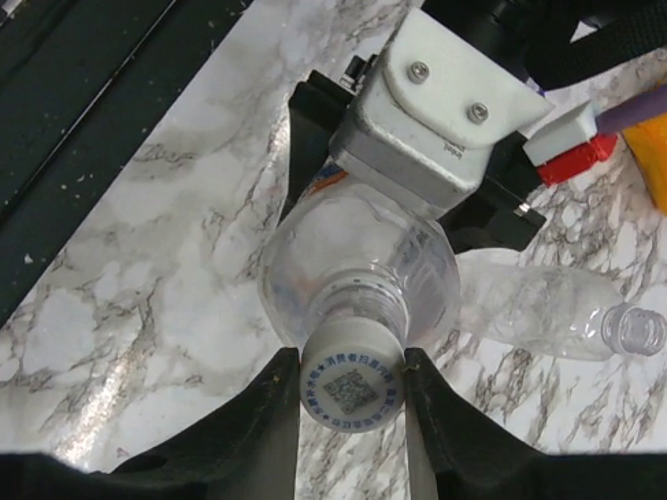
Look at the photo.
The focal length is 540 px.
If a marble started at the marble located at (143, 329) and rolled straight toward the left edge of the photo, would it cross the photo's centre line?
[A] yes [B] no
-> B
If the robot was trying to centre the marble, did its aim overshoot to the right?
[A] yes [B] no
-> A
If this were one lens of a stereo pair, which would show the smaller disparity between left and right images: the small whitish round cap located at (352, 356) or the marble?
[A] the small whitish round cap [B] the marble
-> B
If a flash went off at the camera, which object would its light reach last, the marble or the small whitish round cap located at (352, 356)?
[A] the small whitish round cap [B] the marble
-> B
